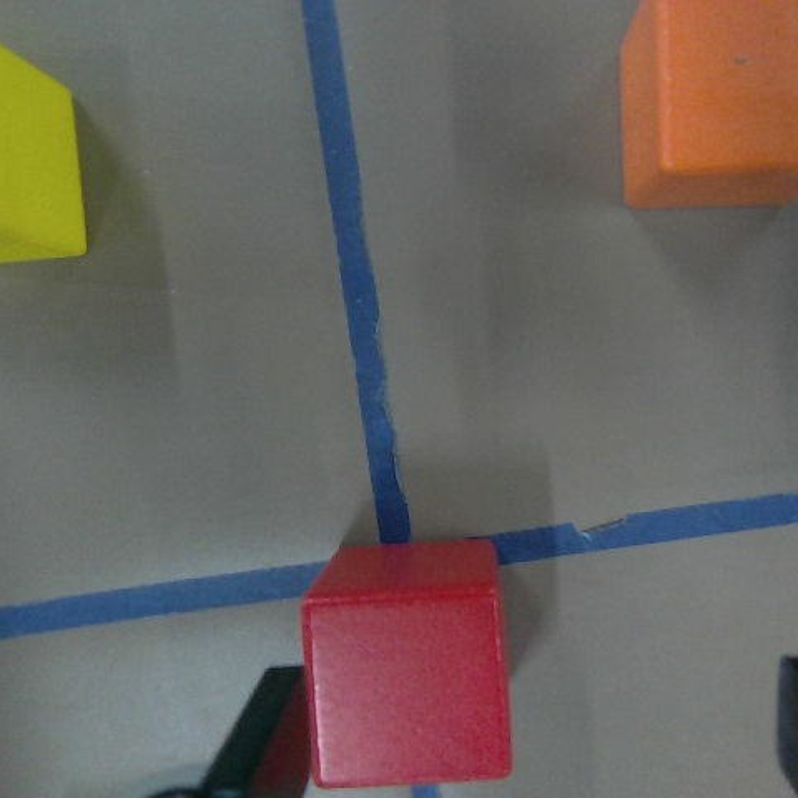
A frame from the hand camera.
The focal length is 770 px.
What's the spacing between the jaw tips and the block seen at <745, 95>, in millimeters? about 141mm
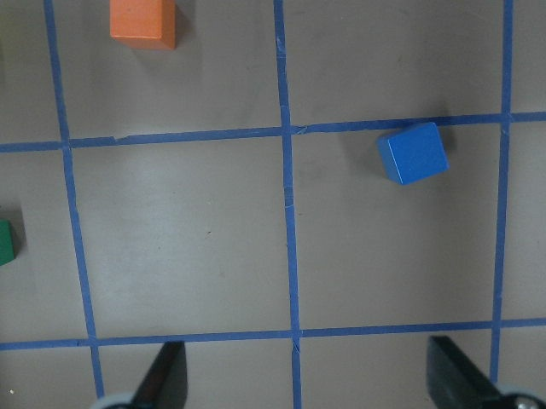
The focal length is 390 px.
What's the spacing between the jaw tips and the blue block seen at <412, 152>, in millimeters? about 278mm
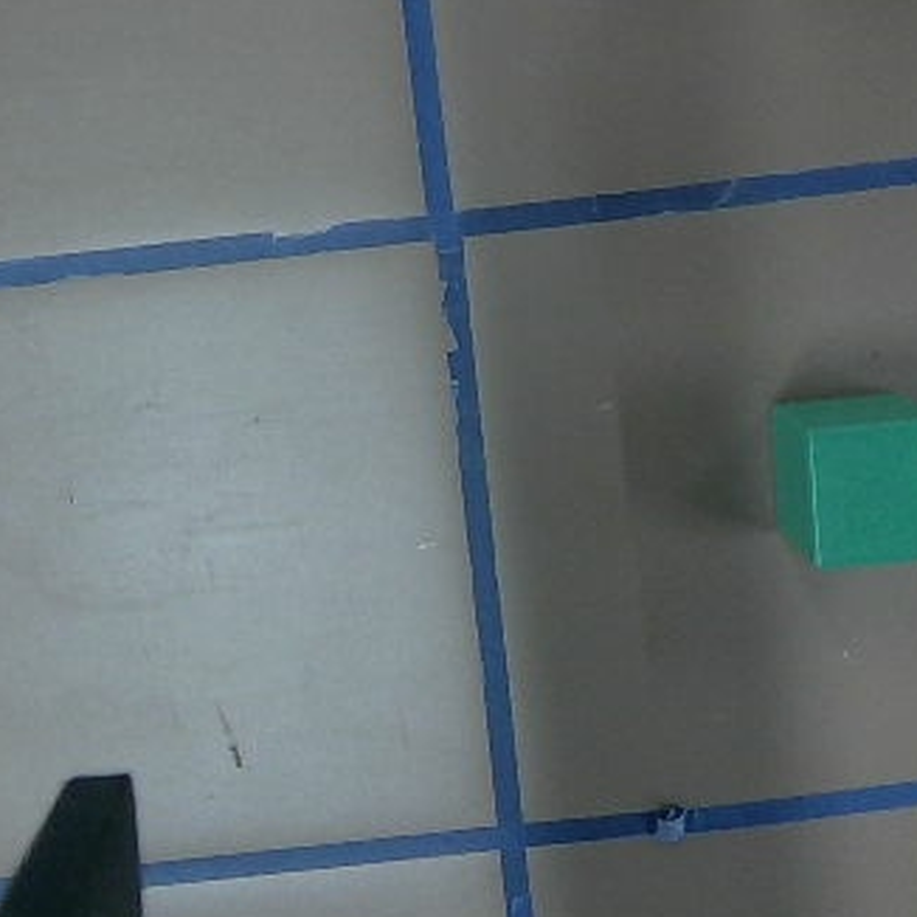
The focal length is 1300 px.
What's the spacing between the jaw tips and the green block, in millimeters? about 310mm
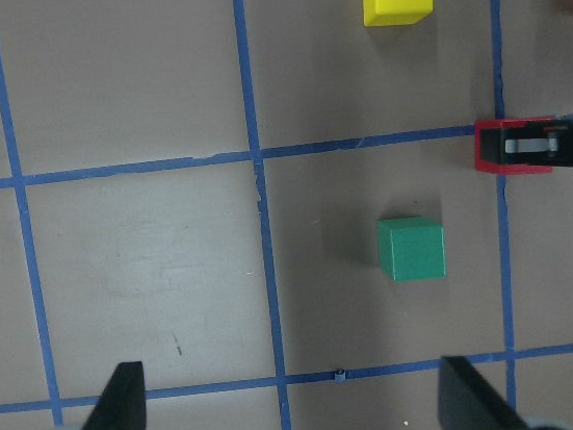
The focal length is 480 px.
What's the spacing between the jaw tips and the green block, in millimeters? about 310mm
